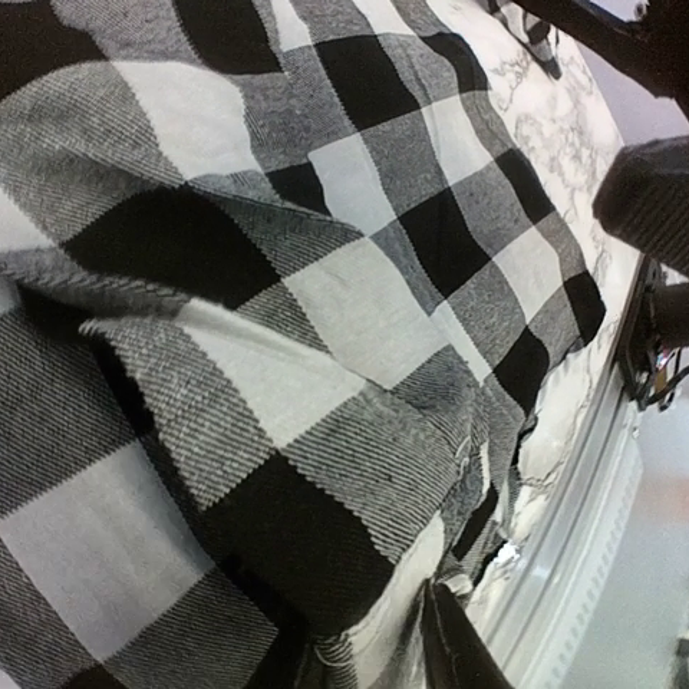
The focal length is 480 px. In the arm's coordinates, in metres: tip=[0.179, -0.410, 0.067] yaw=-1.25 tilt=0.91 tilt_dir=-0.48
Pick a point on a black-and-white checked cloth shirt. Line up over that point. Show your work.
Black-and-white checked cloth shirt: at (251, 287)
Going straight down, the gripper lands at: (292, 571)
Offset right in the picture ≈ -0.015 m
Offset up in the picture ≈ 0.071 m
Picture right, in the arm's axes = (cos(yaw), sin(yaw)) = (cos(-1.25), sin(-1.25)) = (0.315, -0.949)
Picture up, in the arm's axes = (-sin(yaw), cos(yaw)) = (0.949, 0.315)
Move = offset right × picture right + offset up × picture up = -0.015 × (0.315, -0.949) + 0.071 × (0.949, 0.315) = (0.063, 0.037) m
New position = tip + move = (0.179, -0.410) + (0.063, 0.037) = (0.242, -0.373) m
Length of the move = √(0.063² + 0.037²) = 0.073 m
Lined up to begin with (within 0.02 m)? 0.073 ≥ 0.02, so no
